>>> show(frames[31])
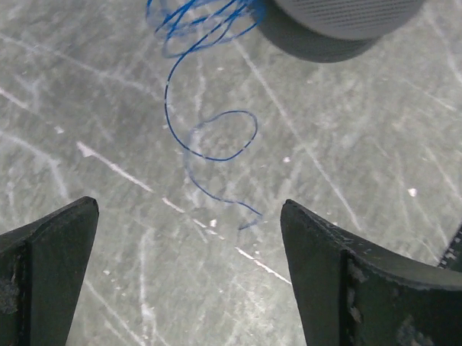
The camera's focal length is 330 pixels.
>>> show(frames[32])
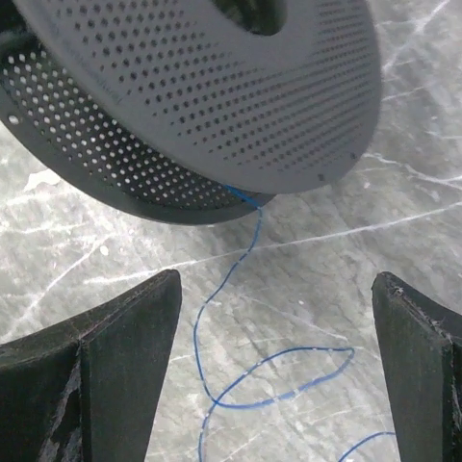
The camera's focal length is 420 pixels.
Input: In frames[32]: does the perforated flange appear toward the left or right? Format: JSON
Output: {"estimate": "left"}
